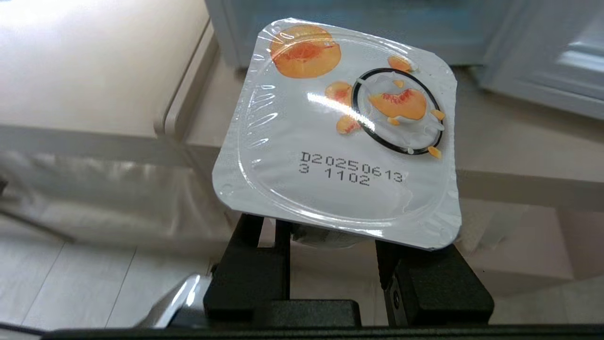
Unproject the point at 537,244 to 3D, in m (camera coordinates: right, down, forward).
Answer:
(0.609, 0.190, 0.792)

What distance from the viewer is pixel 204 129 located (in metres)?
0.418

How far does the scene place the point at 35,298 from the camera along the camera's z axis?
3.449ft

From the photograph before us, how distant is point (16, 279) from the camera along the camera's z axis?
1085mm

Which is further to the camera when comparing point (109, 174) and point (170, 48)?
point (109, 174)

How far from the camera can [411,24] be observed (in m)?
0.416

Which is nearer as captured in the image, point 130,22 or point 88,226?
point 130,22

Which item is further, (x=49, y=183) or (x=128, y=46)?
(x=49, y=183)

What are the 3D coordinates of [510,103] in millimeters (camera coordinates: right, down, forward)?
(279, -91, 409)

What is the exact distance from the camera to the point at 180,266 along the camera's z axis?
104.8 centimetres

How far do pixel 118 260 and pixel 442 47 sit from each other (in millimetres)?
1167

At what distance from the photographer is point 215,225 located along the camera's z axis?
0.839 meters

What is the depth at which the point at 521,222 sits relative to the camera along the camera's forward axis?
0.819 meters

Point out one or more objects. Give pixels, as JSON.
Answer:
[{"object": "foil-lidded peach cup", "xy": [341, 129]}]

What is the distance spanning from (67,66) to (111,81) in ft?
0.308

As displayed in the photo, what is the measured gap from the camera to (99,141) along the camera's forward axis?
0.445m

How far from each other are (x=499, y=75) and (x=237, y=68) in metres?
0.357

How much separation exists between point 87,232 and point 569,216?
54.21 inches
